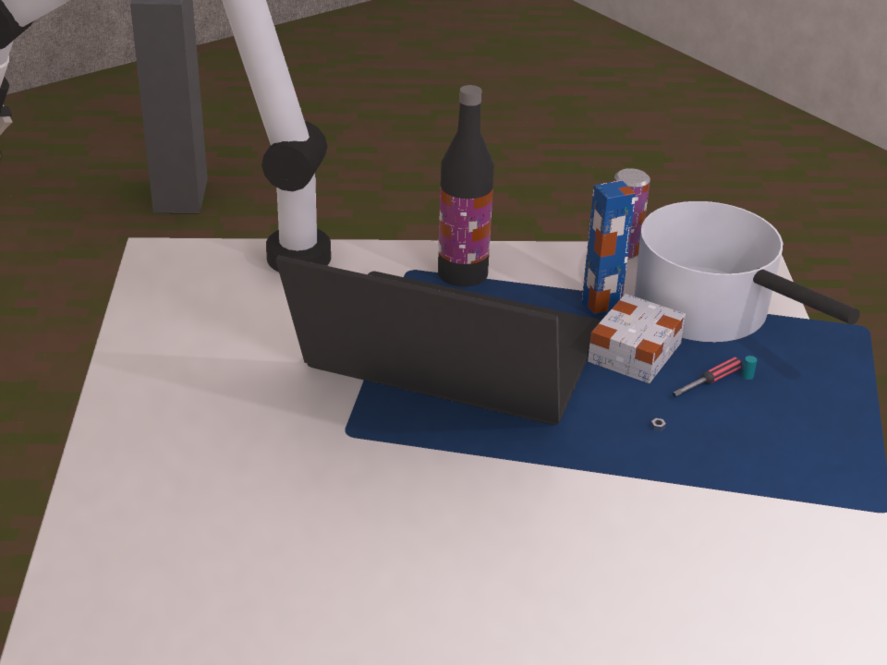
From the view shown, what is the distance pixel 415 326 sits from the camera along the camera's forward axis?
1.68 m

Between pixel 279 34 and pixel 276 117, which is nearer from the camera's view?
pixel 276 117

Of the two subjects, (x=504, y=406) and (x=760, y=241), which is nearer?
(x=504, y=406)

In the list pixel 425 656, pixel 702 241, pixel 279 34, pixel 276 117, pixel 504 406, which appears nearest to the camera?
pixel 425 656

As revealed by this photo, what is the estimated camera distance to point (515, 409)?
1758 millimetres

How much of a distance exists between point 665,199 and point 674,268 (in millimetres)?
2224

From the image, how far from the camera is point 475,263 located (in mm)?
1996

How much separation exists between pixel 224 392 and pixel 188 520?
0.798 feet

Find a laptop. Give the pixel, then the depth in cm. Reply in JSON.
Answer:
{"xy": [437, 339], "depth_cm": 168.7}

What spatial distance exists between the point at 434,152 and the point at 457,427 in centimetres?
258.4

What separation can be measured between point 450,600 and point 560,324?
542mm

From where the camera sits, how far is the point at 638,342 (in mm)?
1825

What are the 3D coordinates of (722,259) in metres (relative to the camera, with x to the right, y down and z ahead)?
(0.421, -0.111, 2.052)

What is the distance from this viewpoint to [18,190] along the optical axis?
397.8cm

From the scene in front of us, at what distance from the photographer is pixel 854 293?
144.08 inches

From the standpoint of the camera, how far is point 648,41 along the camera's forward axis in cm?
499.2

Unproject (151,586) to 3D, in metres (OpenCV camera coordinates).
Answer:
(-0.324, 0.283, 1.509)

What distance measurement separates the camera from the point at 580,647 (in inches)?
57.28
